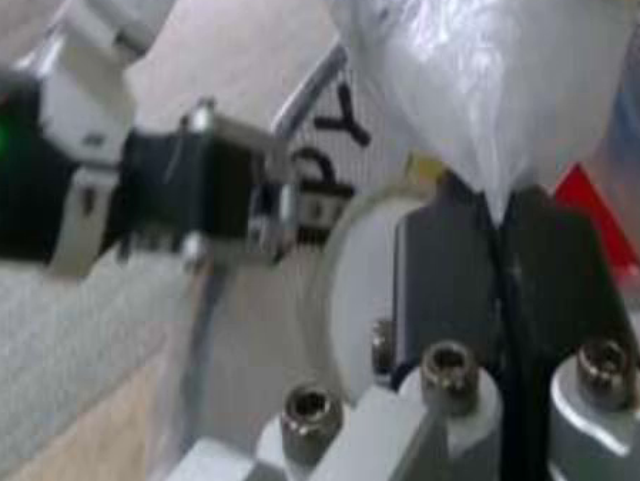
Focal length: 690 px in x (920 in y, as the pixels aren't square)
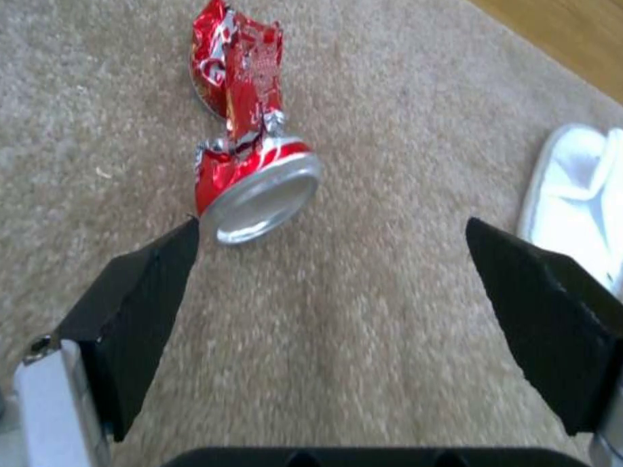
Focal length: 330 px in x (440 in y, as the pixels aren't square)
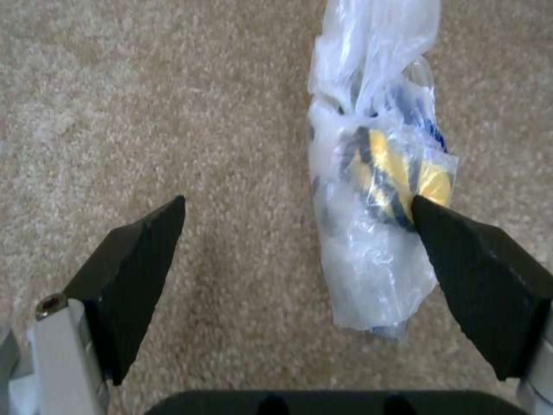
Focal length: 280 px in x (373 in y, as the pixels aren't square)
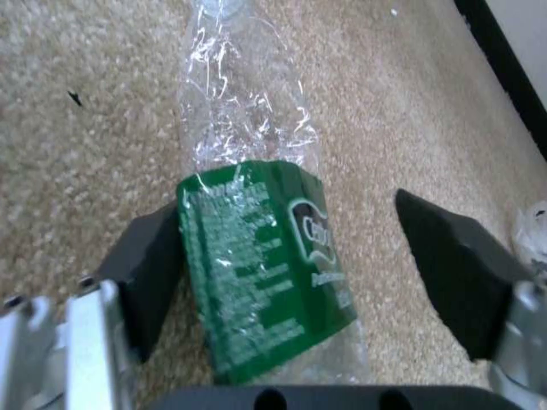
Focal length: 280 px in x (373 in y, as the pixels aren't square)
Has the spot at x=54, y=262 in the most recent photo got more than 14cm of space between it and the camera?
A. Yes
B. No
B.
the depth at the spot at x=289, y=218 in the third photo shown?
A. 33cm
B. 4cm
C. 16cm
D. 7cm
C.
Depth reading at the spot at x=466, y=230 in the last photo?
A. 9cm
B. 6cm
A.
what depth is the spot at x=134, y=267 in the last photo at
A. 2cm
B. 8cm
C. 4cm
B.
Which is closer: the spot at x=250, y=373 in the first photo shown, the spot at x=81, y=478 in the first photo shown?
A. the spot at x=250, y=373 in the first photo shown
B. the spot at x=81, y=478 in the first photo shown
A.
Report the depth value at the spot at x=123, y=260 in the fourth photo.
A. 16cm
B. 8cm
B.
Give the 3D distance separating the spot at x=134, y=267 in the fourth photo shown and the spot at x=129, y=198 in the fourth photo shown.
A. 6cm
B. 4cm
B.
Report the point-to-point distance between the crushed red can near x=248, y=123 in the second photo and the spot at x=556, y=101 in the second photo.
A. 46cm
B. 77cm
A.
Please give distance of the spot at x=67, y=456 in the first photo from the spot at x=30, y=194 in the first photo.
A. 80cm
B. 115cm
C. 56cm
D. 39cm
A.
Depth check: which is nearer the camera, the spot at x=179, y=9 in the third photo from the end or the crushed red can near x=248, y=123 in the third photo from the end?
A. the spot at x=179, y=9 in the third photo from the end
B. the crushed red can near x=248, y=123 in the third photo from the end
B.
